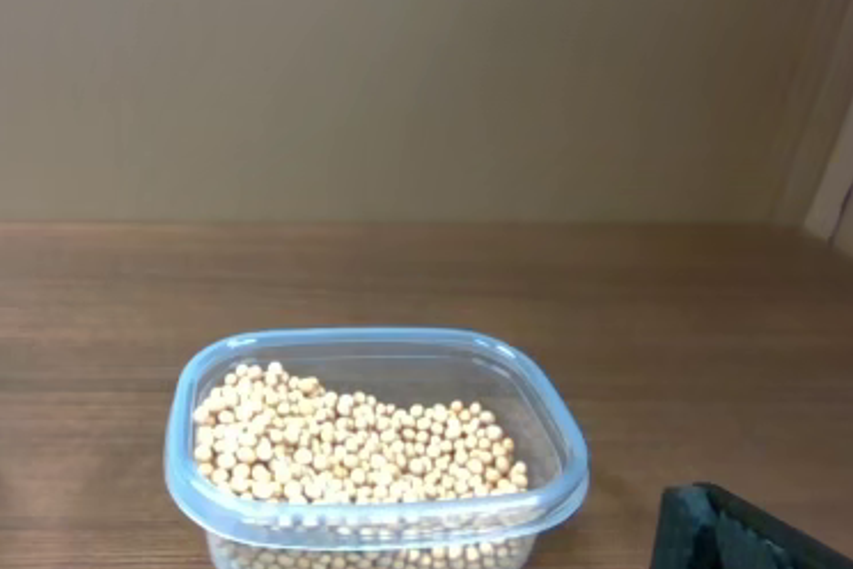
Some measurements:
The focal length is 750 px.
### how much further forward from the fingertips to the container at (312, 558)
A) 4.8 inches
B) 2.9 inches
A) 4.8 inches

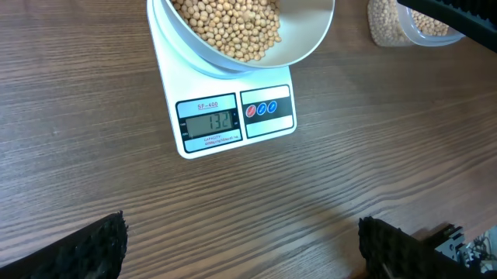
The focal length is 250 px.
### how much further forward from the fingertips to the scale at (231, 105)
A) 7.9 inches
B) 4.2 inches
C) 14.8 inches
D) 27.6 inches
A) 7.9 inches

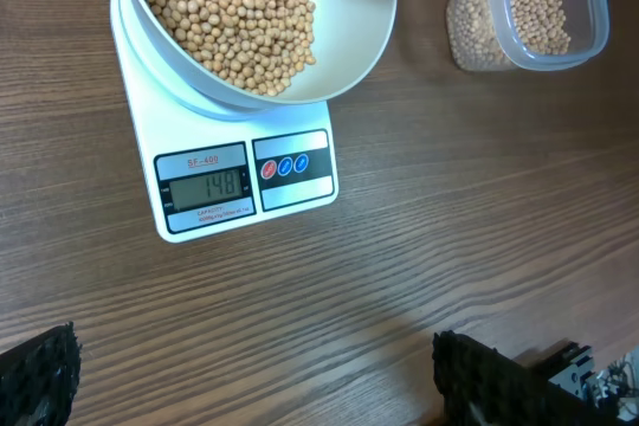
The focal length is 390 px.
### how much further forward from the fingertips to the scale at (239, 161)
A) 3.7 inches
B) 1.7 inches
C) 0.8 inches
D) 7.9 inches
D) 7.9 inches

